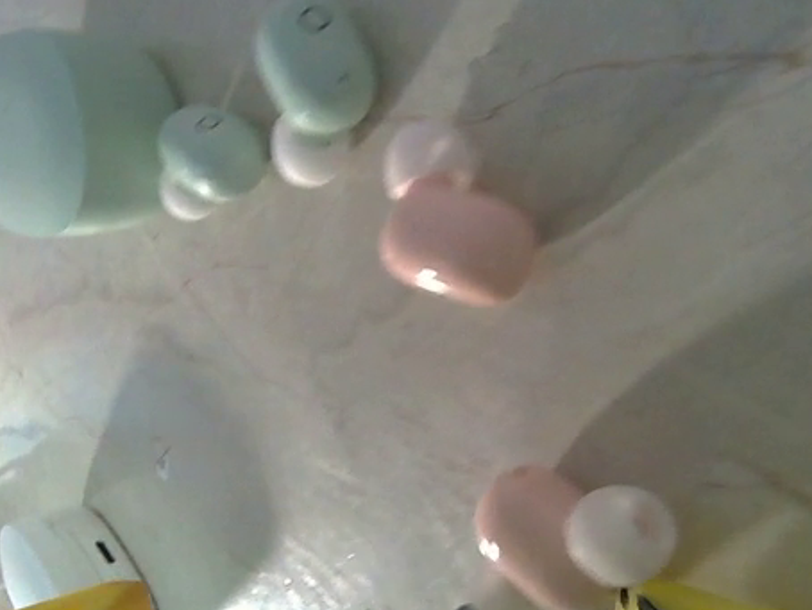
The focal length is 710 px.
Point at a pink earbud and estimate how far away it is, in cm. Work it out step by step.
Location: (460, 244)
Endpoints: (386, 268), (482, 193)
Span in pixels = √((482 − 386)² + (268 − 193)²) = 122 px
Actual span ≈ 1.6 cm
Distance from the camera = focal length × actual span / span in pixels = 710 × 1.6 / 122 = 9.3 cm
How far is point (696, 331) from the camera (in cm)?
8.4
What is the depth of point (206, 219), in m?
0.147
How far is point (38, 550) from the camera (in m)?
0.198
